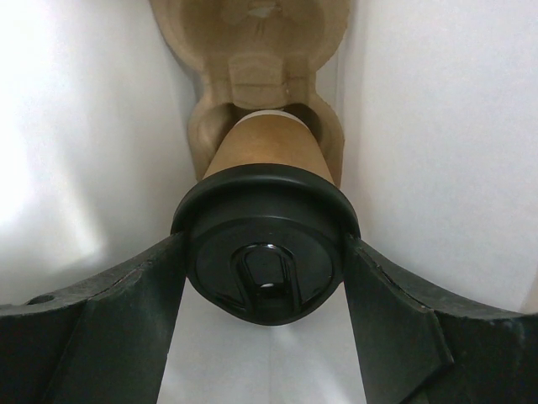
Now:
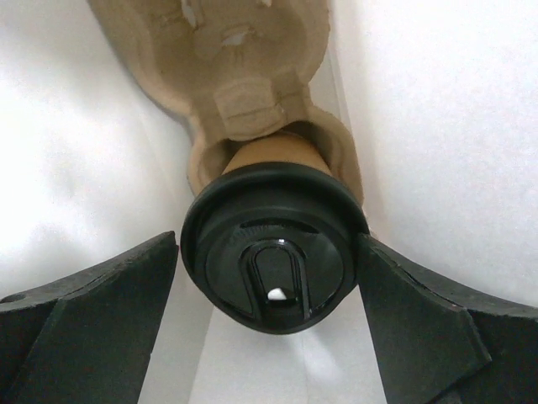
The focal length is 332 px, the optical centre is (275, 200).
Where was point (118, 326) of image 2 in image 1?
on the gripper
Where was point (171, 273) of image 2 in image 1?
on the gripper
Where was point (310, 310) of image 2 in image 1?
moved
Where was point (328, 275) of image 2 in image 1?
moved
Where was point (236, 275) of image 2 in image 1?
moved
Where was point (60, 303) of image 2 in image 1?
on the gripper
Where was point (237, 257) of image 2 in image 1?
moved
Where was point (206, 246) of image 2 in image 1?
moved
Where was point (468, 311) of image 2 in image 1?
on the gripper
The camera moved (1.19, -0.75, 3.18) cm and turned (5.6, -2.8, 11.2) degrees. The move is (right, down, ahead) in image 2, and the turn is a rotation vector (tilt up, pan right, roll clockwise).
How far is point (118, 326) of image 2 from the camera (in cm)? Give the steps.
In image 1: it moves with the camera, so can't triangulate
Estimated depth: about 9.7 cm
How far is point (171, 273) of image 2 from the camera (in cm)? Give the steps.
In image 1: it moves with the camera, so can't triangulate
Estimated depth: about 14.5 cm
